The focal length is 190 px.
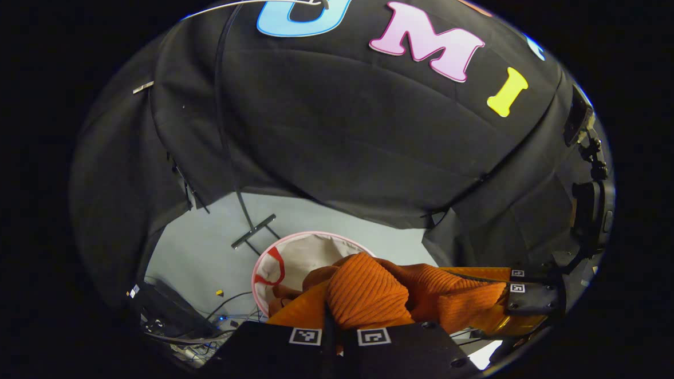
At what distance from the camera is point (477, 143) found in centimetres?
49.8

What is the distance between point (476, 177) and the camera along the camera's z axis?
62.1 cm

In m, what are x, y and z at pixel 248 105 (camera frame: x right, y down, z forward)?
(-0.319, -0.349, 0.539)

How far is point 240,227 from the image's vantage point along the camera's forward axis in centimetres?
90.1

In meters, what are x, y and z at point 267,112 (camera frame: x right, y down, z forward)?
(-0.246, -0.313, 0.567)

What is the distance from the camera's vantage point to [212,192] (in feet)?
2.974

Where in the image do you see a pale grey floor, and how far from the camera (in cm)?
(203, 246), 78.2 cm

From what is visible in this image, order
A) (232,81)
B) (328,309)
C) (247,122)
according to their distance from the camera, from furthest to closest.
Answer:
(247,122) → (232,81) → (328,309)

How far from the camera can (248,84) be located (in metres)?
0.468

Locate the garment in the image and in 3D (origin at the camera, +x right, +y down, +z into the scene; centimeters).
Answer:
(369, 289), at (2.0, 6.8, 9.4)

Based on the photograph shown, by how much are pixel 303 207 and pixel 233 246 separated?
0.475m

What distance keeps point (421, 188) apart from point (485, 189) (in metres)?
0.299

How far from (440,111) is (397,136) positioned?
0.607 ft

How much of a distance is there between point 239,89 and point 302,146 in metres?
0.356

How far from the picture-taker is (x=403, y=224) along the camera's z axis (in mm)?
1004

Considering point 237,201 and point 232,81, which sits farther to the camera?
point 237,201

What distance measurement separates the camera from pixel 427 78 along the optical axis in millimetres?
399

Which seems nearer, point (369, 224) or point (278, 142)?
point (278, 142)

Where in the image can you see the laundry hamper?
(292, 257)

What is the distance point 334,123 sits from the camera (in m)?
0.584
